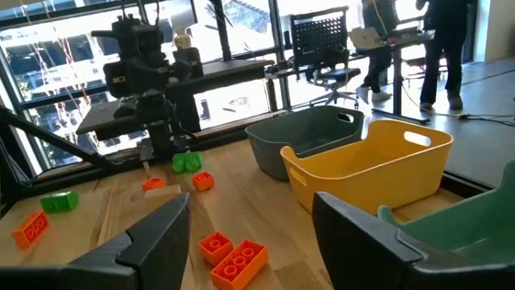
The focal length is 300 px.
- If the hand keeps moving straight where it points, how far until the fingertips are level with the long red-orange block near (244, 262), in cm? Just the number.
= 17
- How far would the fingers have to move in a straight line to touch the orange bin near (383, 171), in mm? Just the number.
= 294
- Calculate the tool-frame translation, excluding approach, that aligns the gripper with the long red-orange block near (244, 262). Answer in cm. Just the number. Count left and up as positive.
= [-1, -17]
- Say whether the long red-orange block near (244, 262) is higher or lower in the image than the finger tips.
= lower
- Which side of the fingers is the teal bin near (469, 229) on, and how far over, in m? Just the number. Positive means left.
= -0.24
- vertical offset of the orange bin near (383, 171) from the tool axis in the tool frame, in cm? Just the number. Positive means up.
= -8
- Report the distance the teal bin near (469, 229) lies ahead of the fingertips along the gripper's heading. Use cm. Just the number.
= 16
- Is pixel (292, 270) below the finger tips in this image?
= yes
